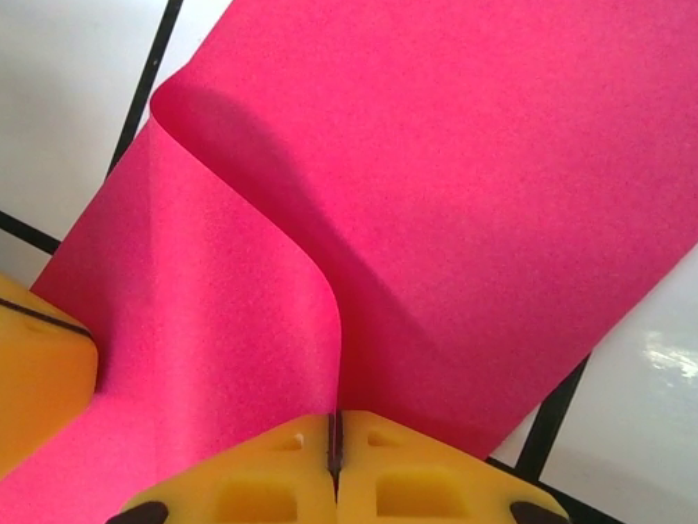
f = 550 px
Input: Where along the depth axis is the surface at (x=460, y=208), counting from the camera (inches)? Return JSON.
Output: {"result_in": 3.7}
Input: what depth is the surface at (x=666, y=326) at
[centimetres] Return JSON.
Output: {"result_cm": 8.6}
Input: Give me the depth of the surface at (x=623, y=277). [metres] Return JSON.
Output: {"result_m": 0.087}
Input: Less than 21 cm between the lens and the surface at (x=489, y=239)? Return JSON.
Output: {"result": true}
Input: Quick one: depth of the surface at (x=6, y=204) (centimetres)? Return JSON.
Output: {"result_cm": 12.9}
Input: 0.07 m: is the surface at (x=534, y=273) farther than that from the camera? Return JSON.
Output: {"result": true}
